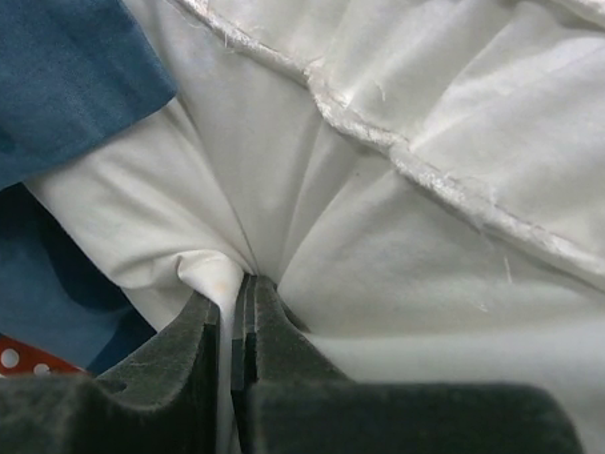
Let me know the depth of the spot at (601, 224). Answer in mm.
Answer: The estimated depth of the spot at (601, 224) from the camera is 95mm.
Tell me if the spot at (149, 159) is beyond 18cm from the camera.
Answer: No.
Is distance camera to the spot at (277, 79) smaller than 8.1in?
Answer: Yes.
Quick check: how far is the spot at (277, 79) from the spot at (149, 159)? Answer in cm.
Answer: The spot at (277, 79) and the spot at (149, 159) are 3.9cm apart.
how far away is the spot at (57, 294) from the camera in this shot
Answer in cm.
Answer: The distance between the lens and the spot at (57, 294) is 18.0cm.
